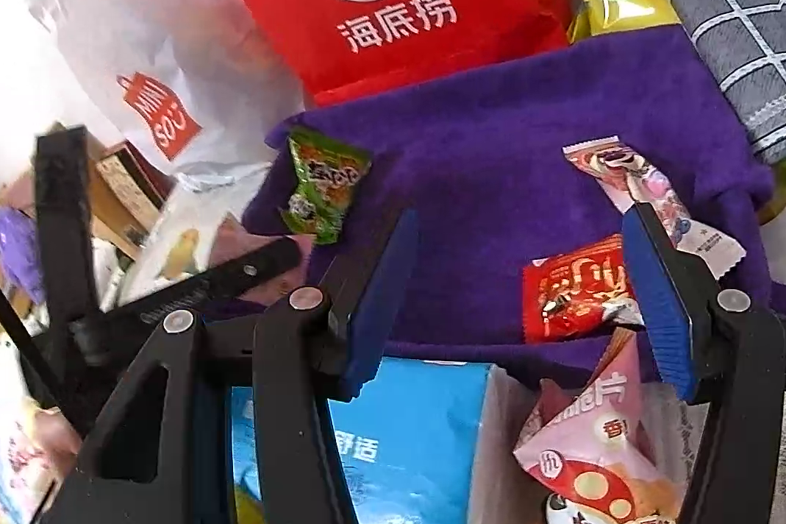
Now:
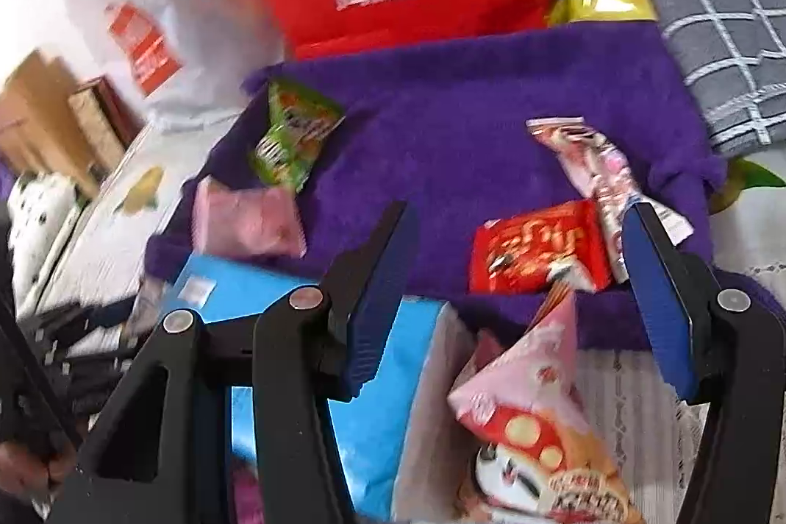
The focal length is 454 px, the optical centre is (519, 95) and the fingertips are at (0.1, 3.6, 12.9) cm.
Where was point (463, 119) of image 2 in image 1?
[492, 152]
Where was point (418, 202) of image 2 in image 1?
[456, 242]
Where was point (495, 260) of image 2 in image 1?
[547, 304]
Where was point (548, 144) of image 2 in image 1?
[586, 171]
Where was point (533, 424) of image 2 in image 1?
[602, 479]
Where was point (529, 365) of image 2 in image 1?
[594, 419]
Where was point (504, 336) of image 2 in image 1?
[564, 381]
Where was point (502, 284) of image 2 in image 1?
[557, 328]
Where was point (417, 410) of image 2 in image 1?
[478, 470]
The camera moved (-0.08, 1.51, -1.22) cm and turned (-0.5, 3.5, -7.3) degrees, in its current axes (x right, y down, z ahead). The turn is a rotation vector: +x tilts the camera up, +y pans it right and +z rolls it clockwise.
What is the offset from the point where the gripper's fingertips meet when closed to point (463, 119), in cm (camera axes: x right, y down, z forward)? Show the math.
Match in image 1: (492, 152)
Lens distortion: small
With the camera's turn undone = (492, 152) rotated by (0.5, -3.5, 7.3) degrees = (457, 143)
Parallax in y = 143 - 119 = 24 px
Pixels from centre = 143 - 95 = 48 px
Depth = (focal length * move down - pixels from centre * move ahead) / parallax = (454 * 1.51 - 48 * (-1.22)) / 24 = (685.54 - (-58.56)) / 24 = 744.1 / 24 = 31.0 cm
Right of the camera = (x - centre x) * depth / focal length = (463 - 519) * 31.0 / 454 = -3.8 cm
Down from the camera = (y - centre y) * depth / focal length = (119 - 95) * 31.0 / 454 = 1.6 cm
From the fingertips = (right, down, depth) - fingertips = (-3.8, 1.6, 31.0) - (0.1, 3.6, 12.9) = (-3.9, -2.0, 18.1) cm
Is that point where the fingertips would close? no
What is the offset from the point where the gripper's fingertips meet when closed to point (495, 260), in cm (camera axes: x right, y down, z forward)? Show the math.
Match in image 1: (547, 304)
Lens distortion: too large to triangulate
Depth: about 20.0 cm
Right of the camera: about -1.1 cm
Down from the camera: about 7.6 cm
From the fingertips = (right, down, depth) - fingertips = (-1.1, 7.6, 20.0) - (0.1, 3.6, 12.9) = (-1.2, 4.0, 7.1) cm
Is that point where the fingertips would close? no
